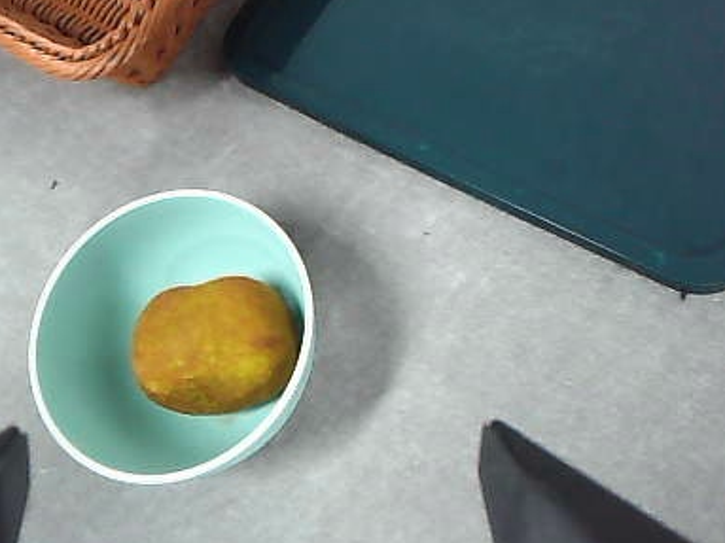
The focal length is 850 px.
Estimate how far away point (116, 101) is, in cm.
45.9
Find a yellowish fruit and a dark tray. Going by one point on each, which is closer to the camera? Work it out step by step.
Yellowish fruit: at (214, 345), depth ≈ 33.6 cm
Dark tray: at (542, 44), depth ≈ 39.1 cm
Compare the depths: 33.6 < 39.1
Closer: yellowish fruit
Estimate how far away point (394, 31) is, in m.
0.418
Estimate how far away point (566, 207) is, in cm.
35.7
